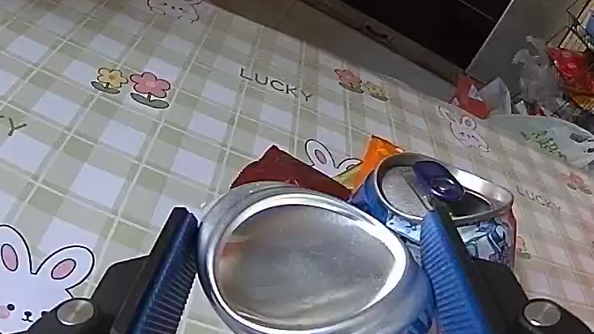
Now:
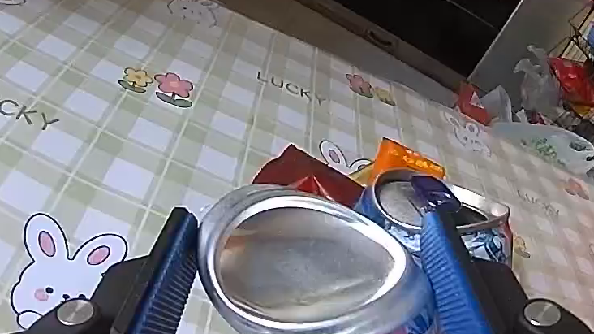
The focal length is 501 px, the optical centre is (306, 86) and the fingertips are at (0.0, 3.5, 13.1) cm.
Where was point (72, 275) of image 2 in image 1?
[35, 290]
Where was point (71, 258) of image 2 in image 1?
[34, 272]
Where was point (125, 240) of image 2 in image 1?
[92, 252]
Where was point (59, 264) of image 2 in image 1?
[22, 278]
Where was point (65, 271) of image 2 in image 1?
[27, 286]
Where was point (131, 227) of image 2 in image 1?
[98, 238]
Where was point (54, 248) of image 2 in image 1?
[17, 261]
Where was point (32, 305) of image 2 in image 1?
out of view
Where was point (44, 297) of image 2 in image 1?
[5, 313]
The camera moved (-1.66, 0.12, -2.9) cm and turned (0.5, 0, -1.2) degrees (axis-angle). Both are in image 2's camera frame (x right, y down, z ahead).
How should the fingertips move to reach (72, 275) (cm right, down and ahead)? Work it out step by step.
Match in image 1: (35, 290)
Lens distortion: too large to triangulate
Depth ≈ 28.5 cm
Right of the camera ≈ -15.3 cm
Down from the camera ≈ 12.3 cm
Offset = (right, down, depth) − fingertips = (-15.3, 12.3, 28.5) − (0.0, 3.5, 13.1) = (-15.3, 8.8, 15.4) cm
Between the fingers? no
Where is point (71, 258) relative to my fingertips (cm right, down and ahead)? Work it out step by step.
Match in image 1: (34, 272)
Lens distortion: too large to triangulate
Depth ≈ 29.5 cm
Right of the camera ≈ -15.8 cm
Down from the camera ≈ 11.5 cm
Offset = (right, down, depth) − fingertips = (-15.8, 11.5, 29.5) − (0.0, 3.5, 13.1) = (-15.8, 8.0, 16.4) cm
Between the fingers? no
